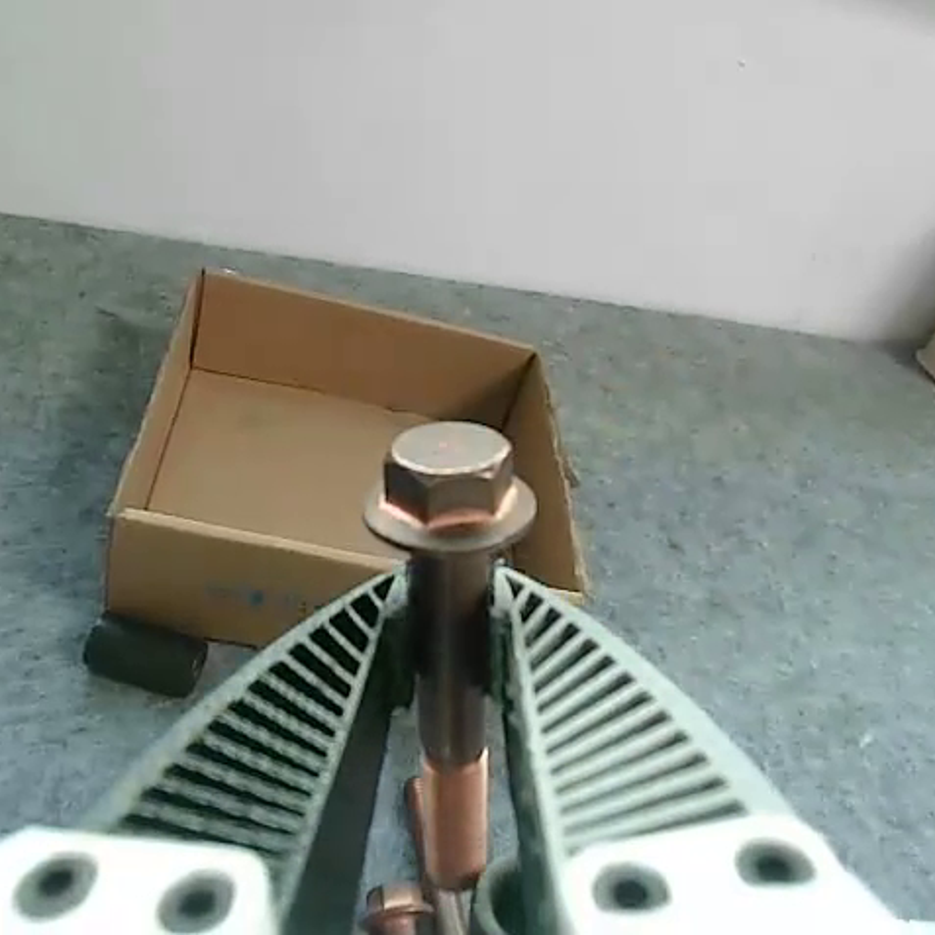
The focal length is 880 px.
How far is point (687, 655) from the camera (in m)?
0.356
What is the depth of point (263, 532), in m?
0.338
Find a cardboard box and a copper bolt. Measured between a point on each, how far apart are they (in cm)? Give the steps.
Cardboard box: pixel (287, 387), depth ≈ 41.0 cm
Copper bolt: pixel (396, 904), depth ≈ 23.7 cm
Gap across the image ≈ 16.6 cm
Depth gap = 41.0 − 23.7 = 17.3 cm
Total distance = √(gap across the image² + depth gap²) = √(16.6² + 17.3²) = 24.0 cm
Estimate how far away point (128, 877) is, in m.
0.074
